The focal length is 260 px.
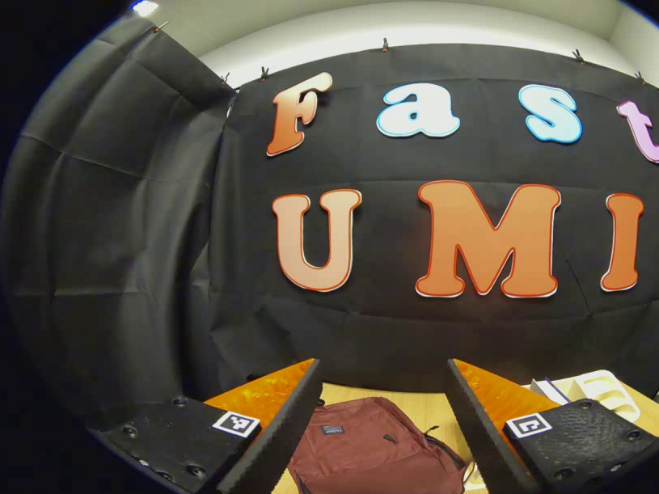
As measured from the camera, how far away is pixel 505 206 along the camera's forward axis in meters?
0.49

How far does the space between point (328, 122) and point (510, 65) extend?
1.946 ft

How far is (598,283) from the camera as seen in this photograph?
383mm

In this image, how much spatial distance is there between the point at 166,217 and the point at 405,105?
799 millimetres

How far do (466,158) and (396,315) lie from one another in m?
0.48

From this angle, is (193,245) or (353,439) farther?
(193,245)

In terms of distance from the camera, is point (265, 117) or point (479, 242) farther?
point (265, 117)

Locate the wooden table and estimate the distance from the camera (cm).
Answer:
[423, 405], 57.0 cm

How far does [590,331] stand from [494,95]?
0.82 meters

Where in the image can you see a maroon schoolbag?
[374,462]

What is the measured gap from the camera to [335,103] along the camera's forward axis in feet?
2.21

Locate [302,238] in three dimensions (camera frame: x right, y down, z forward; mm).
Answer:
(-78, -28, 720)

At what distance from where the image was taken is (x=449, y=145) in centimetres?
54.3

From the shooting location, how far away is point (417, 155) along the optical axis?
0.58m

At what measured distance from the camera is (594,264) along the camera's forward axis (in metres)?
0.39

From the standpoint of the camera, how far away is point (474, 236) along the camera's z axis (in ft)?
1.73

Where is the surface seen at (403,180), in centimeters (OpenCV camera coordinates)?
(17.7, -18.5, 59.0)

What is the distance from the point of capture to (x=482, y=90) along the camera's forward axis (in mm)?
479
